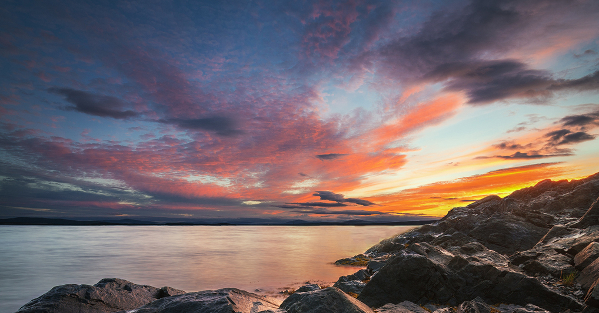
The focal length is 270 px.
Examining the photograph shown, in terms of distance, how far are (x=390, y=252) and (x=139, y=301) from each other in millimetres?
31310

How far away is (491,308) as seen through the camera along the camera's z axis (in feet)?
38.9

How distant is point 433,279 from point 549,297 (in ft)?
16.5

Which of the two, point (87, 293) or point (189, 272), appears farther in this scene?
point (189, 272)

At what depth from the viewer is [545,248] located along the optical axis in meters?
18.6

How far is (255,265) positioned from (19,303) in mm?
22979

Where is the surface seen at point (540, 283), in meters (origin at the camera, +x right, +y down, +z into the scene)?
(11.78, 6.25, 12.44)

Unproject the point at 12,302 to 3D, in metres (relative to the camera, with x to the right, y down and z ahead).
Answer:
(-23.15, 11.95, 23.81)

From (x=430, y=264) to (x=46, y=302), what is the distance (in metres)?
19.3

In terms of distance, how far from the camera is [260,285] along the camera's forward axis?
27.6 meters

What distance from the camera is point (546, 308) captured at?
1169 cm

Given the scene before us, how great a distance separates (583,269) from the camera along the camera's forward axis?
1379cm

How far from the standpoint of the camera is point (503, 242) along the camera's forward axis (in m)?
26.7

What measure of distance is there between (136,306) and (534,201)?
52923 millimetres

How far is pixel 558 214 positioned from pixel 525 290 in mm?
30887

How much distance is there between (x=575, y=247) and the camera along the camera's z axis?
54.5 feet

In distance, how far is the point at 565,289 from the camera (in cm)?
1303

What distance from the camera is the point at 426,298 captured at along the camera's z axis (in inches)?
544

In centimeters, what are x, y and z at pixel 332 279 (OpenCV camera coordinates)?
(358, 1286, 2798)

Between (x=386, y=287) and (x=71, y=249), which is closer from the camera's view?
(x=386, y=287)

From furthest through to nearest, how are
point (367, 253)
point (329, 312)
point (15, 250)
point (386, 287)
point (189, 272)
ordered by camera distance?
point (15, 250) → point (367, 253) → point (189, 272) → point (386, 287) → point (329, 312)

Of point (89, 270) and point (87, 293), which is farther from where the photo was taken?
point (89, 270)

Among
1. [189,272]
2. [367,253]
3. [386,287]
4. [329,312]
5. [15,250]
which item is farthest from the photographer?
[15,250]
